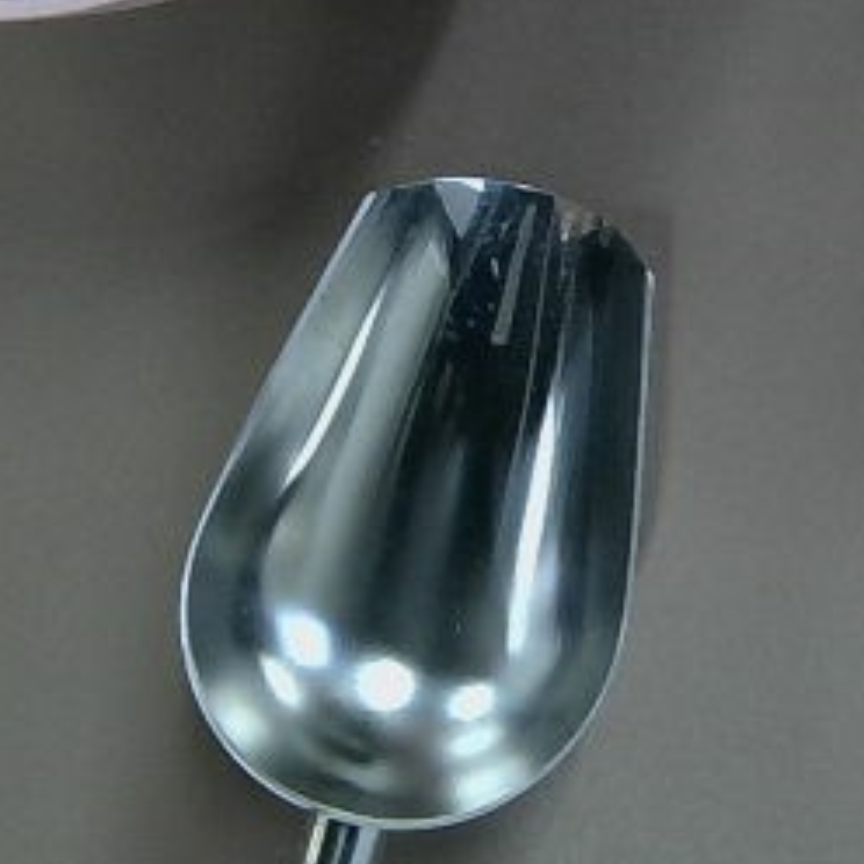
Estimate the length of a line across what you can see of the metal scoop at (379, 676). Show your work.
Actual size ≈ 9.1 cm
Edges: (185, 649), (592, 707)
Size in the image = sqrt((592 - 185)^2 + (707 - 649)^2) = 411 px
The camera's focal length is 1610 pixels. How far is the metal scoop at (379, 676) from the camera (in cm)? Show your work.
Depth = focal length * actual size / size in the image = 1610 * 9.1 / 411 = 35.6 cm
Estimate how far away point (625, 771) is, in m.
0.395
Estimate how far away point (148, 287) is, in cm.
39.8
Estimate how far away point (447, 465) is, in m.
0.368
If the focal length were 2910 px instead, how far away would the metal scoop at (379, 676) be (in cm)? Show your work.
Depth = focal length * actual size / size in the image = 2910 * 9.1 / 411 = 64.4 cm
